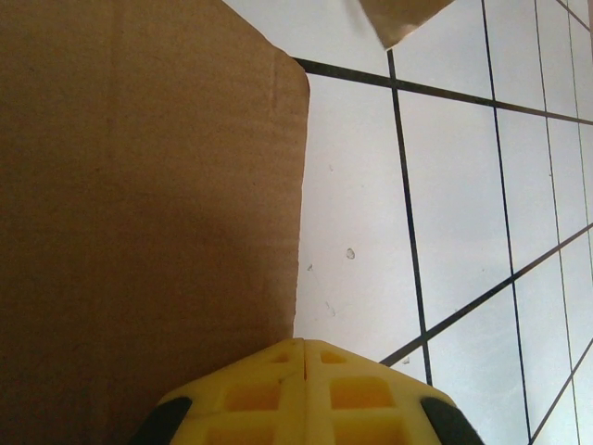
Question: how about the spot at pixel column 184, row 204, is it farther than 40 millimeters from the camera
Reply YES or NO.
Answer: YES

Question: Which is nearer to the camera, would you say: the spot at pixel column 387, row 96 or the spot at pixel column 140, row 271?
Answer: the spot at pixel column 140, row 271

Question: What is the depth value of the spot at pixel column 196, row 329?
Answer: Roughly 82 millimeters from the viewpoint.

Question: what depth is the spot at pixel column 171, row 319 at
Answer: Looks like 78 millimeters.

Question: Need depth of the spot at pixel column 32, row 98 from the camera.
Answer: Maybe 63 millimeters.

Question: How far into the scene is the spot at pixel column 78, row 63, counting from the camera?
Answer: About 69 millimeters.

